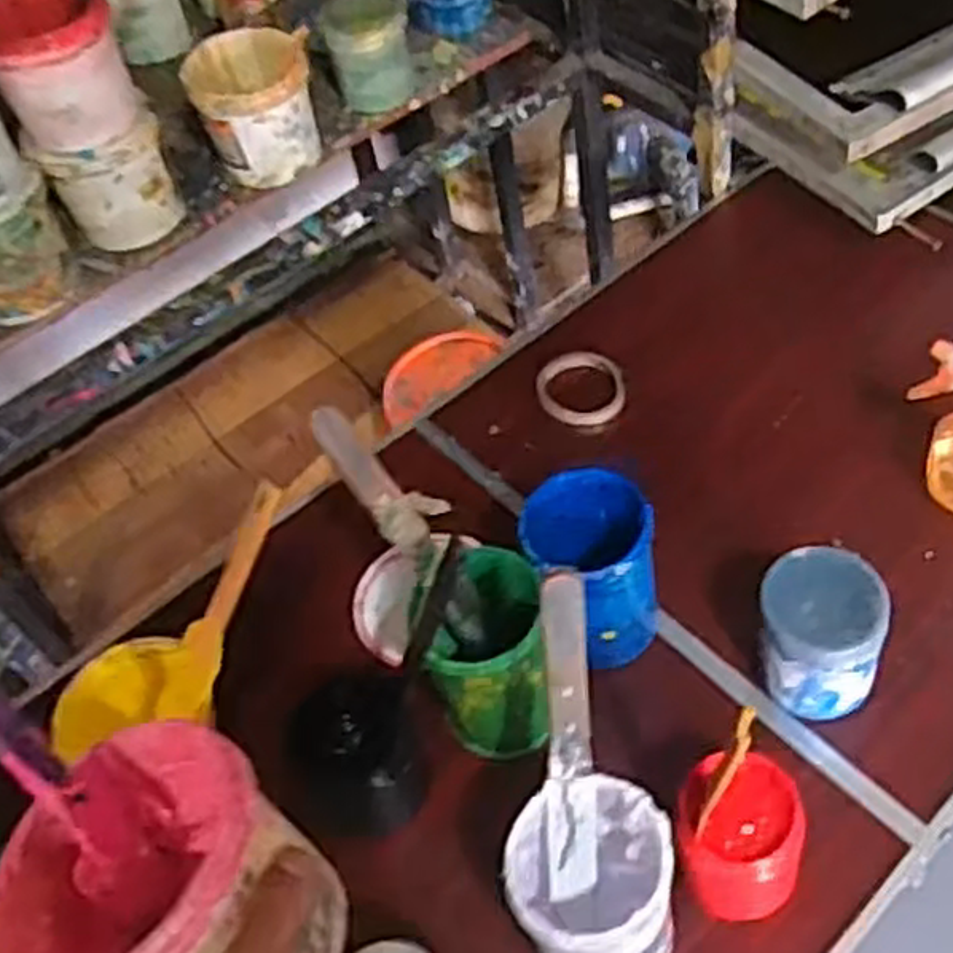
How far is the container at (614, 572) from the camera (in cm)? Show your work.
Edges: (550, 476), (649, 647)
Real span ≈ 15.7 cm
Span in pixels = √((649 - 550)² + (647 - 476)²) = 198 px
Focal length ≈ 1090 px
Distance from the camera = focal length · real span / span in pixels = 1090 · 15.7 / 198 = 86.4 cm
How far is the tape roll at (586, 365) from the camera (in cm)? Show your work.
Edges: (535, 390), (626, 390)
Real span ≈ 9.2 cm
Span in pixels = 626 - 535 = 91 px
Distance from the camera = focal length · real span / span in pixels = 1090 · 9.2 / 91 = 110.2 cm
